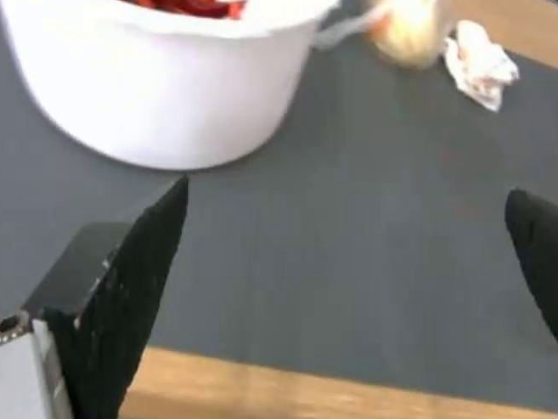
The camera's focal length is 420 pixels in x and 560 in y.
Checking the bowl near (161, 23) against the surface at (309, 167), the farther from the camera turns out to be the surface at (309, 167).
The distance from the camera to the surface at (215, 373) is 20.1 cm.
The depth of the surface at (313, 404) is 20.3 cm.
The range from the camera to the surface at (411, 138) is 34.9 cm.
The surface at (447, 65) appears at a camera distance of 42.8 cm.
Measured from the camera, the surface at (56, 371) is 7.7 cm away.
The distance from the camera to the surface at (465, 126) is 38.3 cm.
